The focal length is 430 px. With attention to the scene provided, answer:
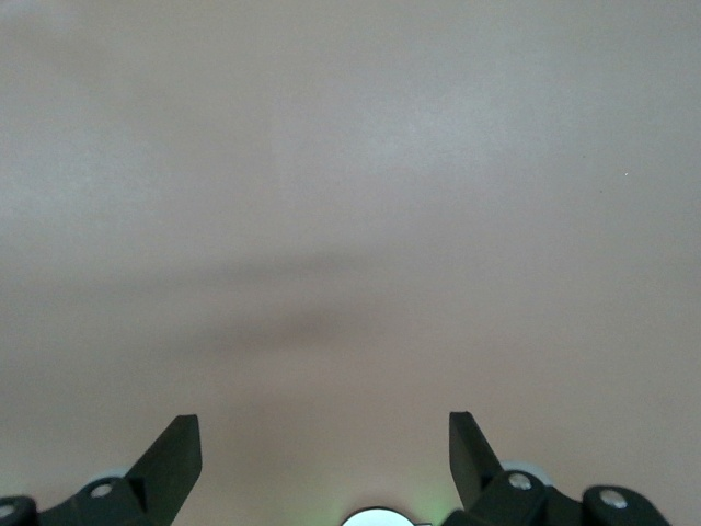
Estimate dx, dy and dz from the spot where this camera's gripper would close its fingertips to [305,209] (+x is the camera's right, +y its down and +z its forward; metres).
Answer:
(-0.061, -0.141, 0.467)

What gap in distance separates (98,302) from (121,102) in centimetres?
31.1

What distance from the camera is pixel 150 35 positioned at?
1.954ft

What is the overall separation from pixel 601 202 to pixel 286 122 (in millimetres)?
471

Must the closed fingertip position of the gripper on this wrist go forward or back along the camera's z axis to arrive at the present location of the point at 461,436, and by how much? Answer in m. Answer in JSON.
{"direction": "back", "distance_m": 0.031}

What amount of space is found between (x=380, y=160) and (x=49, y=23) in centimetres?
50.9

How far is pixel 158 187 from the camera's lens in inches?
24.96

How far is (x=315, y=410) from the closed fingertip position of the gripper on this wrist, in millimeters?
554

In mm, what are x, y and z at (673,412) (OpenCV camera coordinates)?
(504, 233, 662)

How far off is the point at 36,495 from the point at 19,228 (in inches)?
18.51

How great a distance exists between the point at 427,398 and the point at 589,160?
429mm

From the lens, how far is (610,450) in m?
0.678

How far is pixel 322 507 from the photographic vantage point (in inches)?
28.32

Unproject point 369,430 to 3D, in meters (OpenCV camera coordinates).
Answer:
(0.027, 0.270, 0.689)

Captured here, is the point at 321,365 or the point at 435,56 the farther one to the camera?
the point at 321,365

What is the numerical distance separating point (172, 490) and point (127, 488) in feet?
0.078

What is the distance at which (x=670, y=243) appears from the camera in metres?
0.616

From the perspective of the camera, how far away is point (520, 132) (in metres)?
0.598

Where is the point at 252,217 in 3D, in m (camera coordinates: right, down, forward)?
(-0.151, -0.071, 0.636)

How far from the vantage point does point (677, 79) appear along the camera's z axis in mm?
576

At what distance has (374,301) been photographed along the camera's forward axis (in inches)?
25.63

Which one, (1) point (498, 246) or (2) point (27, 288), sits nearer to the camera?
(1) point (498, 246)

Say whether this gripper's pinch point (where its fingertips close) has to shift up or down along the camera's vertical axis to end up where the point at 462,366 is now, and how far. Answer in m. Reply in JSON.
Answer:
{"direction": "down", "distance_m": 0.100}

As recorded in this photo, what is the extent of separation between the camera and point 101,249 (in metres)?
0.654

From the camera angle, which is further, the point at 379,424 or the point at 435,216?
the point at 379,424
